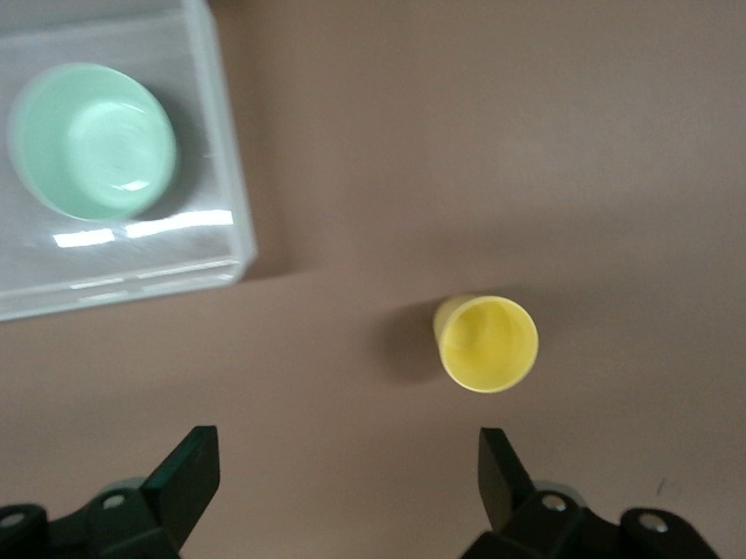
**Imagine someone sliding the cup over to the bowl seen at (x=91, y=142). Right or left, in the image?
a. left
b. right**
a

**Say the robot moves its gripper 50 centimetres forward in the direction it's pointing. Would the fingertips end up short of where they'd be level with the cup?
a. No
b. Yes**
a

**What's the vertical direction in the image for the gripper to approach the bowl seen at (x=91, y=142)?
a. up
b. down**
a

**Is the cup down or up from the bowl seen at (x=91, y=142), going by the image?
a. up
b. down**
b

